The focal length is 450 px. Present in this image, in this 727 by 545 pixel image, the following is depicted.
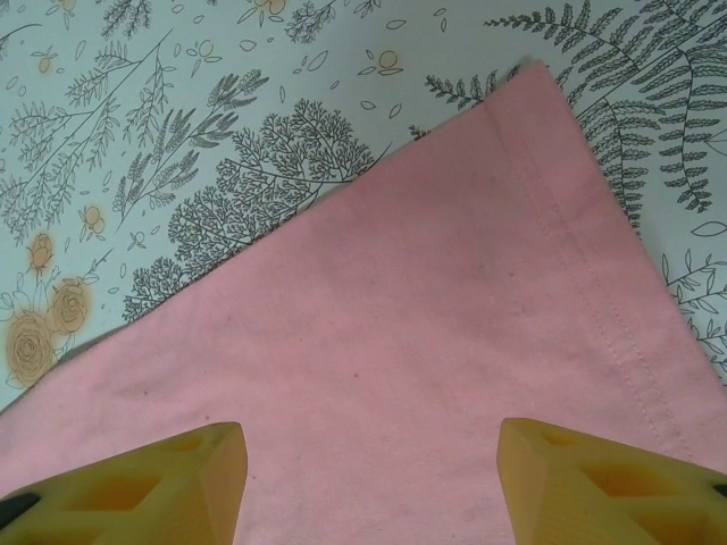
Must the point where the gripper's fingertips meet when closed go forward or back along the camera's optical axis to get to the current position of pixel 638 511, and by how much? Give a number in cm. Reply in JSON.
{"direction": "back", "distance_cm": 3.5}

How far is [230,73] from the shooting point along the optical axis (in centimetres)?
20.6

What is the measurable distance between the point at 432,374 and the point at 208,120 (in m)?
0.155

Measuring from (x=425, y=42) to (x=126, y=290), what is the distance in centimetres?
18.5

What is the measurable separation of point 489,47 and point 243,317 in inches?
5.89

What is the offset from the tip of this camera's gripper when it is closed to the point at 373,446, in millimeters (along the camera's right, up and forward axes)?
(1, -34, 84)

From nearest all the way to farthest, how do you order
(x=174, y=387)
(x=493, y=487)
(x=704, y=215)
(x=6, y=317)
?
(x=704, y=215) < (x=493, y=487) < (x=174, y=387) < (x=6, y=317)

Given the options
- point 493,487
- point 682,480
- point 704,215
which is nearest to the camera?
point 682,480

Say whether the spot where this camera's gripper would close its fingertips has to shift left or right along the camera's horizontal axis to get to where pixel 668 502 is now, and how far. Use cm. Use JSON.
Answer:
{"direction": "right", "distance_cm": 4.0}

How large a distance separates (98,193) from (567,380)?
0.241 m

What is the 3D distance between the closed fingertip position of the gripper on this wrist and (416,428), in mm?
84

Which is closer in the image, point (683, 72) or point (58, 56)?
point (683, 72)

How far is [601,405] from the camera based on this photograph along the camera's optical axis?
14.9cm

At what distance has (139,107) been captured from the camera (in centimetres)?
22.5

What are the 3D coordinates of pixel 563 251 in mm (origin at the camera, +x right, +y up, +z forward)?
(69, 7, 154)

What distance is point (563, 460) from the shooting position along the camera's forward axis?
0.071 m

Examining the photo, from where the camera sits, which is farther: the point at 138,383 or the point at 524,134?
the point at 138,383

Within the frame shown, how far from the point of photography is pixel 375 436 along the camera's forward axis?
17.7 centimetres

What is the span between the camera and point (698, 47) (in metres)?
0.141

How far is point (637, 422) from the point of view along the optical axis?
0.145 m

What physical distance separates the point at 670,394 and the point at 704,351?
17 millimetres

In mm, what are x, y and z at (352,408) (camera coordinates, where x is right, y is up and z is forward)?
(-6, -55, 181)

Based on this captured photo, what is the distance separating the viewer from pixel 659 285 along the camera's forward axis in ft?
0.470

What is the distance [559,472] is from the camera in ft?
0.221

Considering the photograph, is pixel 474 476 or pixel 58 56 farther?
pixel 58 56

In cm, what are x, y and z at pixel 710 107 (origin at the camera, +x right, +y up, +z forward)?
(10.9, 5.2, 13.9)

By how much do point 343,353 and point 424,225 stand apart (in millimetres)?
61
